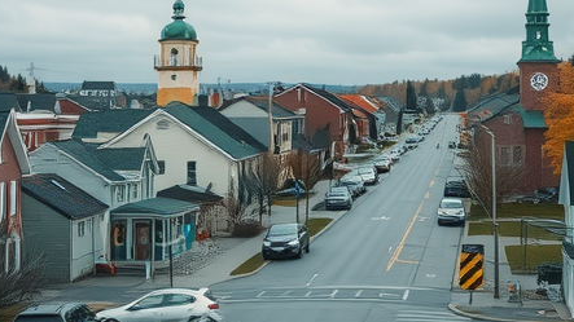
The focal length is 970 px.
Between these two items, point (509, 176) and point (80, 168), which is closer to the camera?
point (80, 168)

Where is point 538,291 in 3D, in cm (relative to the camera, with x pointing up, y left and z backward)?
(-572, -1100, -4253)

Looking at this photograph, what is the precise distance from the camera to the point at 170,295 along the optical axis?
32.7 m

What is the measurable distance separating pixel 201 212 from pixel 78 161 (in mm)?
13038

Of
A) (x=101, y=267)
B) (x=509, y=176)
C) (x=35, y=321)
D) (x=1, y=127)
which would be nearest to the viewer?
(x=35, y=321)

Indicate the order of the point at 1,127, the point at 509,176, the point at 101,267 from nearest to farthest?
the point at 1,127 < the point at 101,267 < the point at 509,176

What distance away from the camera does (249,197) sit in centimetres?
7062

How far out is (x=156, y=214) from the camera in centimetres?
5011

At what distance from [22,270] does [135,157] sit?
20.5 m

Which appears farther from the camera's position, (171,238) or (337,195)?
(337,195)

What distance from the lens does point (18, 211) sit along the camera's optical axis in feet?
141

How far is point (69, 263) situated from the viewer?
148 feet

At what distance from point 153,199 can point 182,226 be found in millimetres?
3214

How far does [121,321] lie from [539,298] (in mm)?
19158

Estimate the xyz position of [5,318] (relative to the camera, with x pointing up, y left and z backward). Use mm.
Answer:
(-5693, 10136, -35214)

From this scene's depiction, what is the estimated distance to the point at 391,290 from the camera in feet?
141

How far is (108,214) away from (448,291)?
18.1 meters

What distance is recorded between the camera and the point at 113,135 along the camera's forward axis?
6863 centimetres

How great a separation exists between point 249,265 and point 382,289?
32.2ft

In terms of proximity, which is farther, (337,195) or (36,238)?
(337,195)

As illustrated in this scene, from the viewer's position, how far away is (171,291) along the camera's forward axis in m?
33.3

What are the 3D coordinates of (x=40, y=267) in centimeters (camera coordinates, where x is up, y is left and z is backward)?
(-409, 949, -3757)

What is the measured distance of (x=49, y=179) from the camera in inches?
1965
